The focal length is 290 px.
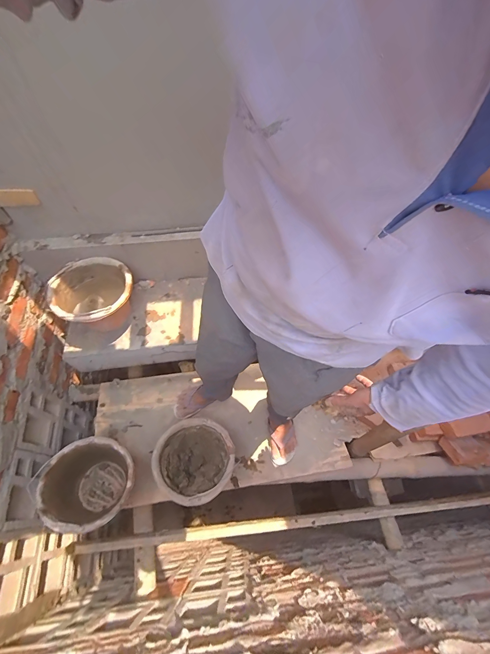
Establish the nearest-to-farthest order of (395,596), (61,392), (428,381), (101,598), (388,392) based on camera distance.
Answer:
(428,381) → (388,392) → (395,596) → (101,598) → (61,392)

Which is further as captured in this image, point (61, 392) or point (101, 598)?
point (61, 392)

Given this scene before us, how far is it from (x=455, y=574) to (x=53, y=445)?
117.1 cm

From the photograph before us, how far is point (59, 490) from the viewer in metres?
0.857

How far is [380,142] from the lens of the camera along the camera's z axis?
5.97 inches

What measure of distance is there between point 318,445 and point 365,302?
98.1 centimetres

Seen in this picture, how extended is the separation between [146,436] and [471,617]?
95.1cm

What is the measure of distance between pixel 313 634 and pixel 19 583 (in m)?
0.787

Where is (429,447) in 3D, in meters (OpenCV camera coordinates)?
(0.708, 0.464, 1.101)

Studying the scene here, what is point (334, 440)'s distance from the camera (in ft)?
3.591

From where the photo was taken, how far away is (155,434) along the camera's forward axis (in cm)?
107.8

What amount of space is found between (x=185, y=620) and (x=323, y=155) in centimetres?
92.2

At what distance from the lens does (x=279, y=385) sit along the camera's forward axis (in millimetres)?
563

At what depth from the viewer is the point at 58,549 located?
94.5cm

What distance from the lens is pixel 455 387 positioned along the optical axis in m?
0.381

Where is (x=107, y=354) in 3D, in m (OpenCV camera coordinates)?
(-0.456, 0.091, 0.950)

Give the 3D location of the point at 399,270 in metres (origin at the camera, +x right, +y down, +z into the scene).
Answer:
(0.111, -0.041, 0.206)

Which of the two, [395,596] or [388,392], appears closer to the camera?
[388,392]

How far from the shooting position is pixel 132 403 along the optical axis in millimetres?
1127

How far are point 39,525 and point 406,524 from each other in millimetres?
1438

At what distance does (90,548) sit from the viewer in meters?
0.912

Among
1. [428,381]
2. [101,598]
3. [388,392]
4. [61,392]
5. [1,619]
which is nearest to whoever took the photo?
[428,381]

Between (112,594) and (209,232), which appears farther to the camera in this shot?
(112,594)
